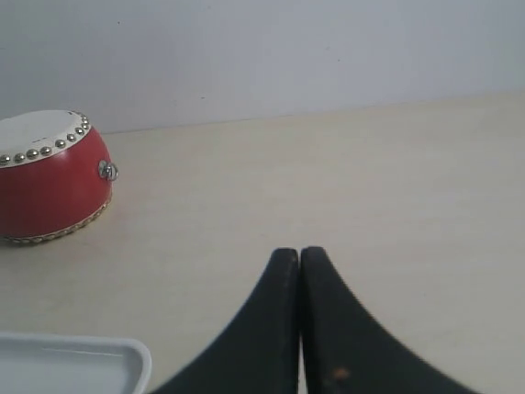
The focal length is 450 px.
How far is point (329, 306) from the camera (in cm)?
8.6
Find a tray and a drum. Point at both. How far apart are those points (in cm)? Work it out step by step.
Tray: pixel (48, 364), depth ≈ 32.6 cm
Drum: pixel (58, 171), depth ≈ 44.8 cm
Difference in the image plane ≈ 14.5 cm
Depth difference = 44.8 − 32.6 = 12.2 cm
Distance = √(difference in the image plane² + depth difference²) = √(14.5² + 12.2²) = 18.9 cm
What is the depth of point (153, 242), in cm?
43.9
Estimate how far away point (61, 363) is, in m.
0.326
